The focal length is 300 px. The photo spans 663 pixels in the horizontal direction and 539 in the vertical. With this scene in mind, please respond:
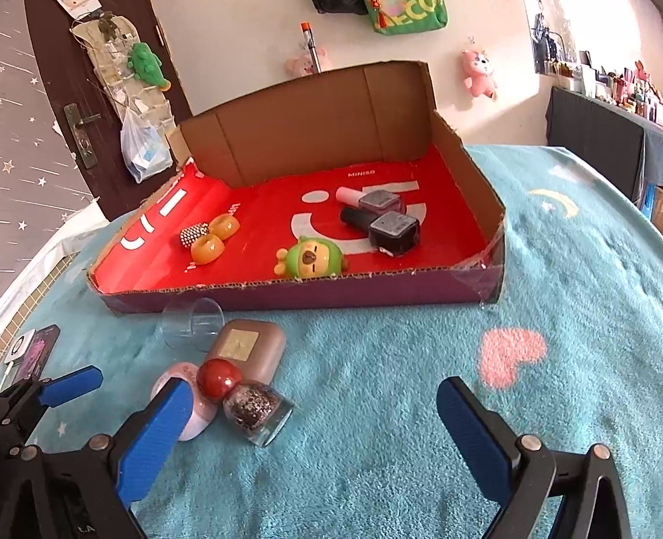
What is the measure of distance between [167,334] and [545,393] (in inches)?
9.79

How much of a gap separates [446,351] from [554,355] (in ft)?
0.240

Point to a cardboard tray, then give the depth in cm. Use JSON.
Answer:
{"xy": [314, 293], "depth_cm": 18.7}

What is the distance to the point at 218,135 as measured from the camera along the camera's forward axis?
0.382 metres

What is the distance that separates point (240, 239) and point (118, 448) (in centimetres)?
26.6

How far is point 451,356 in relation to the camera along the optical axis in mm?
159

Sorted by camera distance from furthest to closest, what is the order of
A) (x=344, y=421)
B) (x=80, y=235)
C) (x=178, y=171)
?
(x=80, y=235), (x=178, y=171), (x=344, y=421)

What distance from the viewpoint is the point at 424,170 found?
340 millimetres

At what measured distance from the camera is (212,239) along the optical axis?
11.44 inches

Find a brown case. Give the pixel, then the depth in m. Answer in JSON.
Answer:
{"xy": [248, 351], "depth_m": 0.173}

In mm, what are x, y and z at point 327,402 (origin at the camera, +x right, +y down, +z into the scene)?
(-2, 74, 155)

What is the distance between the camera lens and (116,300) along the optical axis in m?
0.232

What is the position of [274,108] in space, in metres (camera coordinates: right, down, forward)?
(-0.072, -0.216, 0.349)

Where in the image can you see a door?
(86, 81)

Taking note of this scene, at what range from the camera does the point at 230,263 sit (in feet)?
0.908

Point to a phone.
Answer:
(35, 351)

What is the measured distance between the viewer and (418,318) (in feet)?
0.610

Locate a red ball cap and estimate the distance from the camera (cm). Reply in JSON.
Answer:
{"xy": [218, 379], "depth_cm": 14.1}

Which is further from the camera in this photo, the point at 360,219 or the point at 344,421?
the point at 360,219

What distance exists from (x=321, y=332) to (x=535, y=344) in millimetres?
141

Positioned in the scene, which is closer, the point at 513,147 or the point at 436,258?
the point at 436,258

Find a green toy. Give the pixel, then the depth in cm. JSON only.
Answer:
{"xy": [314, 259], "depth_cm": 20.1}

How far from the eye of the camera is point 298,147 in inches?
15.20
